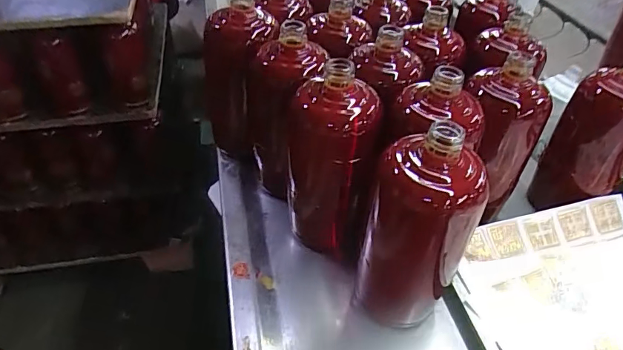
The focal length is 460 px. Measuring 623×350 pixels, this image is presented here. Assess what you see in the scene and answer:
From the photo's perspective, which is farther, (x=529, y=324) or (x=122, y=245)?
(x=122, y=245)

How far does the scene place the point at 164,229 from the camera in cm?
120.7

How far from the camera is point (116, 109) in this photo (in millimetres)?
916

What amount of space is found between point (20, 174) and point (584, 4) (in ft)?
4.54

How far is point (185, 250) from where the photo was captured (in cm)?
122.9

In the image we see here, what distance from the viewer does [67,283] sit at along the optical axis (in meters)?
1.16

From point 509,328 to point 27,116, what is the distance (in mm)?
910

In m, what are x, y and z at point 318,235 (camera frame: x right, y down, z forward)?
(0.007, 0.064, 0.484)

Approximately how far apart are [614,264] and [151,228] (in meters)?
1.02

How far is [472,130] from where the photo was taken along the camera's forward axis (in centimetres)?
39.1

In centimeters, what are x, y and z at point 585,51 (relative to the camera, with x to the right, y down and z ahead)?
(51.0, -23.0, 85.6)

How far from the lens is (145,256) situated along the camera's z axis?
1.21m

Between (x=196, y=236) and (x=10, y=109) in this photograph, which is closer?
(x=10, y=109)

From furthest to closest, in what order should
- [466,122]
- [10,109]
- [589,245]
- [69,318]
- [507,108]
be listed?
[69,318] → [10,109] → [589,245] → [507,108] → [466,122]

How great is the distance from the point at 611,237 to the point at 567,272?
7.9cm

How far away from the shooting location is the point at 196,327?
3.835 feet

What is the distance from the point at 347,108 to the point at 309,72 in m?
0.07

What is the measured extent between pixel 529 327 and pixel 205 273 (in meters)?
0.96

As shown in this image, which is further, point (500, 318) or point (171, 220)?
point (171, 220)

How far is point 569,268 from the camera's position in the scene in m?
0.47

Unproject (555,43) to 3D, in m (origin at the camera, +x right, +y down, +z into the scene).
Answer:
(0.468, -0.252, 0.880)

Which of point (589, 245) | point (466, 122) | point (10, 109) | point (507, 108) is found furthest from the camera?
point (10, 109)

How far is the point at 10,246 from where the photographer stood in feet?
3.78
